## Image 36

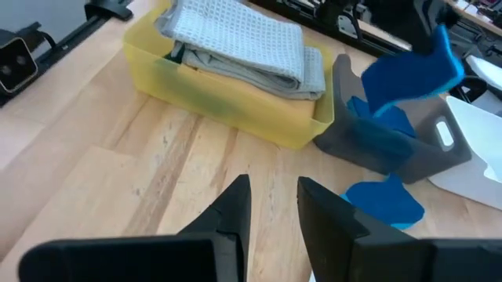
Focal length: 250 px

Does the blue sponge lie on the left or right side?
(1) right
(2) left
(1) right
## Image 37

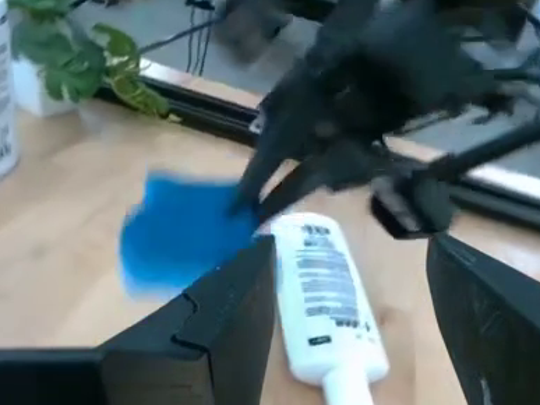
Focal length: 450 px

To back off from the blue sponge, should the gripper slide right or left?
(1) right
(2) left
(1) right
